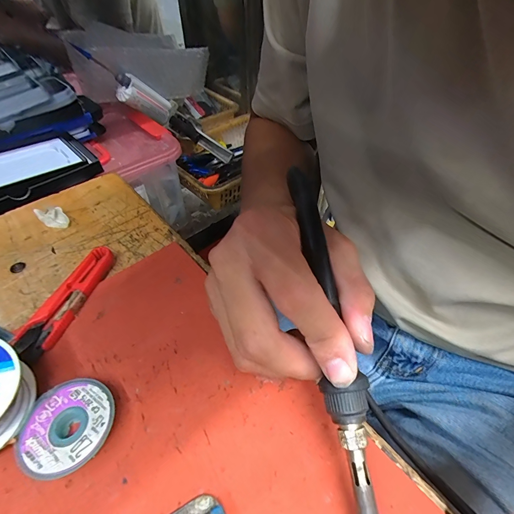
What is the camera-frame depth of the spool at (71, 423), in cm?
15.9
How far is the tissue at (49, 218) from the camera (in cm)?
27.6
